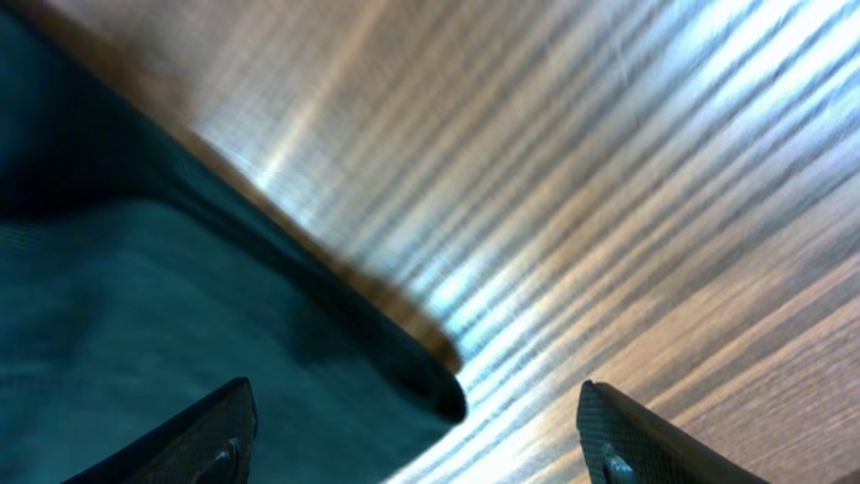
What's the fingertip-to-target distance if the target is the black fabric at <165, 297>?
The black fabric at <165, 297> is 6.9 cm away.

